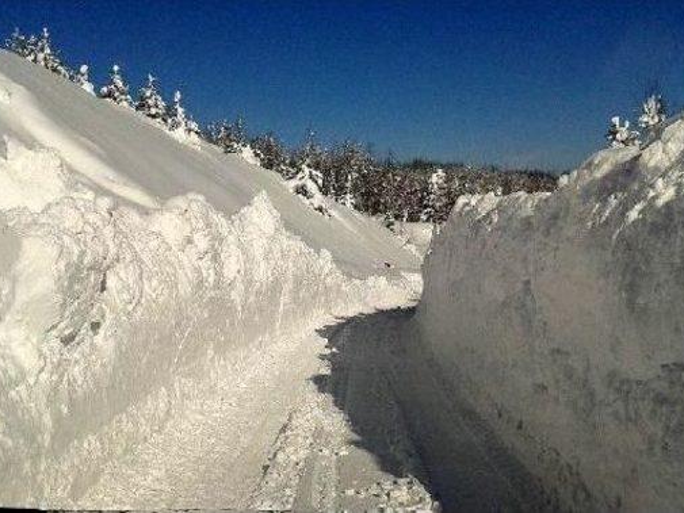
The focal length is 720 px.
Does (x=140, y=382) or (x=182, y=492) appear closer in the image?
(x=182, y=492)

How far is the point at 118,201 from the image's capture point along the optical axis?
52.8 feet

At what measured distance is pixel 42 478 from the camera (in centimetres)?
812

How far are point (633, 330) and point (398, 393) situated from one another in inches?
280

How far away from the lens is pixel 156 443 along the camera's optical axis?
35.6 feet

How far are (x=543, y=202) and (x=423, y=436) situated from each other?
4.39m

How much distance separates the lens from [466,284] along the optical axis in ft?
54.5

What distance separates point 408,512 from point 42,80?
27.6 metres

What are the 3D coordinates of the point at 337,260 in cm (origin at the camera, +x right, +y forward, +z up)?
(-20, 3717, -21)

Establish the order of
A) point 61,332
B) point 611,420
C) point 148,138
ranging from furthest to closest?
point 148,138 → point 61,332 → point 611,420

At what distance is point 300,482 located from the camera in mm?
9450

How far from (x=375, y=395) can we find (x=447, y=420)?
1.93 meters

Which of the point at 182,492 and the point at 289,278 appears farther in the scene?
the point at 289,278

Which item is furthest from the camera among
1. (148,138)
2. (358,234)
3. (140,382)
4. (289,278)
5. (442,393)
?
(358,234)

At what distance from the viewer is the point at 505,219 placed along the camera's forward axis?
14.3 metres

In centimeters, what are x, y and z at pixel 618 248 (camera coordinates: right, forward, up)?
(326, 848, 10)

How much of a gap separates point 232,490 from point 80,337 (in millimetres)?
2879

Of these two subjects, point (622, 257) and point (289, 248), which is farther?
point (289, 248)

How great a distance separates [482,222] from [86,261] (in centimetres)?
933

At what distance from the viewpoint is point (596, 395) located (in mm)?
8233

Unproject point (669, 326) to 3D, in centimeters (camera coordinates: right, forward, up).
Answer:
(324, 711, -70)

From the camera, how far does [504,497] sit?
29.9ft

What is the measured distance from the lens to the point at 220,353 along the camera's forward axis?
15750mm
